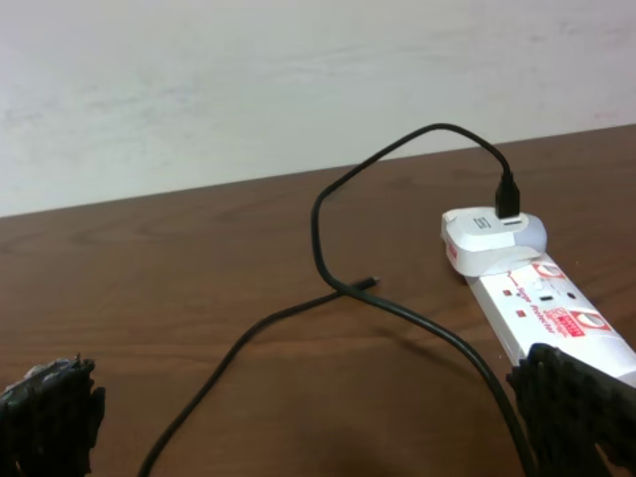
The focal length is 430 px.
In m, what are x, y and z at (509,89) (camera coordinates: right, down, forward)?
(0.247, -0.193, 0.567)

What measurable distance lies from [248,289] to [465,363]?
19.9 centimetres

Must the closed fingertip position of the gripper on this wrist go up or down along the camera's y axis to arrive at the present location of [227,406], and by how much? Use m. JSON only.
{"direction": "down", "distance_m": 0.082}

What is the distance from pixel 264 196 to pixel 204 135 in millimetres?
122

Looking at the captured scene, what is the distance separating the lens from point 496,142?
604 millimetres

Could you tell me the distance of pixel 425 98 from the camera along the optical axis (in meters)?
0.570

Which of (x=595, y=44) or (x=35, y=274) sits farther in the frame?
(x=595, y=44)

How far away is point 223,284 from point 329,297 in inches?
4.32

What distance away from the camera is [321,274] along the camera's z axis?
398 millimetres

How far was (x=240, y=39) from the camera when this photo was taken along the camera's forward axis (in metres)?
0.524

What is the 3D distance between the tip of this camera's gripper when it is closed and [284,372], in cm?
22.8

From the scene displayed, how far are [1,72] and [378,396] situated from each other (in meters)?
0.606

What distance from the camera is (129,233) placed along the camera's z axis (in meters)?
0.532

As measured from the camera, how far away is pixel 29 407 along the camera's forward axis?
71mm

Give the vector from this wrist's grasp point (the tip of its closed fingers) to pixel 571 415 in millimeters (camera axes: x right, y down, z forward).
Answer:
(51, -3, -16)

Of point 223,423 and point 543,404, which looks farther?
point 223,423

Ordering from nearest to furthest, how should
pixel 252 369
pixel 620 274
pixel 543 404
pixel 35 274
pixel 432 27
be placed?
pixel 543 404 < pixel 252 369 < pixel 620 274 < pixel 35 274 < pixel 432 27

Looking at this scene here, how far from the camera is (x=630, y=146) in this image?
543 mm

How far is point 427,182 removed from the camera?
1.763ft

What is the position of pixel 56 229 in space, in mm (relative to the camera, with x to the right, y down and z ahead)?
(-364, -12, 576)

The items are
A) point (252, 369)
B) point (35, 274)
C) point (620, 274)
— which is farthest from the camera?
point (35, 274)

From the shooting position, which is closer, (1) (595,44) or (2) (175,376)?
(2) (175,376)

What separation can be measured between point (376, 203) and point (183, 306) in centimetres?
24.8

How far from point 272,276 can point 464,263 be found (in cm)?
17.7

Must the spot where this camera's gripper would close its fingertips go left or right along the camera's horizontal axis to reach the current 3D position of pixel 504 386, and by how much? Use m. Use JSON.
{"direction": "right", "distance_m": 0.124}

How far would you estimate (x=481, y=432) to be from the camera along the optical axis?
0.839 ft

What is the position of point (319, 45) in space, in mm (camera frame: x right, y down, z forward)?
(2, -239, 531)
